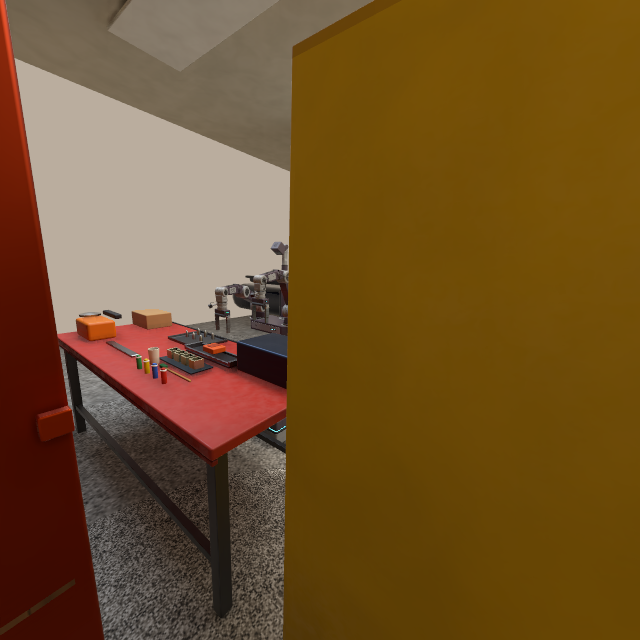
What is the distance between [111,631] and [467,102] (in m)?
2.049

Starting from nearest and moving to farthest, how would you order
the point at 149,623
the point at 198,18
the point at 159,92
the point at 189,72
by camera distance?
the point at 149,623, the point at 198,18, the point at 189,72, the point at 159,92

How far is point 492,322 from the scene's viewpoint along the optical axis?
0.443m

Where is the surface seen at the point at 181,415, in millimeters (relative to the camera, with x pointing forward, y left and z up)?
(1153, 572, -395)

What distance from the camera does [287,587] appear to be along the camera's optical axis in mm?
873

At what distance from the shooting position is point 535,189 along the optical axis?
1.279ft

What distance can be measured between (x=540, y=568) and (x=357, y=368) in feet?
1.419

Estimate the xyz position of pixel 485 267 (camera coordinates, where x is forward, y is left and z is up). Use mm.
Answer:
(438, -260, 82)

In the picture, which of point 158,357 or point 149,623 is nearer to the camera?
point 149,623

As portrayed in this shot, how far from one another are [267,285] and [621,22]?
5.651 meters

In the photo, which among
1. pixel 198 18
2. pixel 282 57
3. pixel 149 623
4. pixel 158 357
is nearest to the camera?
pixel 149 623

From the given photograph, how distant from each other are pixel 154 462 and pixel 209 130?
591.2cm

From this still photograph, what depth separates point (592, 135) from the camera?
350mm

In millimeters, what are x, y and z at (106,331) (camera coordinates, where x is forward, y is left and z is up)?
(2134, 1633, -88)

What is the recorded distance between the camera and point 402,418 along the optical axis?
55.9 centimetres

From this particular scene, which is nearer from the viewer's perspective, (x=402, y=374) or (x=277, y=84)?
(x=402, y=374)

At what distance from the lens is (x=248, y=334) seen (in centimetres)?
574.5

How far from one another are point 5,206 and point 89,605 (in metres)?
0.866

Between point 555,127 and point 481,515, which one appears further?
point 481,515

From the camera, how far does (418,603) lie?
1.956ft

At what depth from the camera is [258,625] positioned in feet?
3.840

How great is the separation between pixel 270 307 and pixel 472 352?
4996 millimetres

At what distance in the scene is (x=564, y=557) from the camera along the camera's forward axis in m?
0.429
